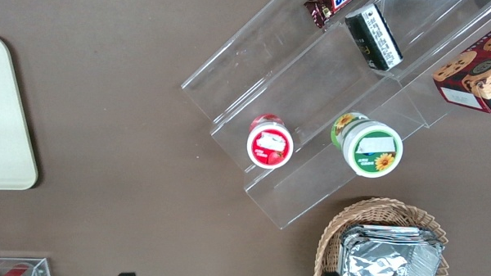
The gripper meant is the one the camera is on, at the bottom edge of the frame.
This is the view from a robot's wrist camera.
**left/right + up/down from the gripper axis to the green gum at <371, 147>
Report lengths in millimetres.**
126 mm right, 51 mm up

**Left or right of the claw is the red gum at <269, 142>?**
right

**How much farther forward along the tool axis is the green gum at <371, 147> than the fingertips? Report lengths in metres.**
~0.159 m

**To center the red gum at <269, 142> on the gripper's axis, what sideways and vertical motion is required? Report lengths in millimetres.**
30 mm right, 52 mm up

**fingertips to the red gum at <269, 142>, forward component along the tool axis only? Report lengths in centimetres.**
~22.2 cm

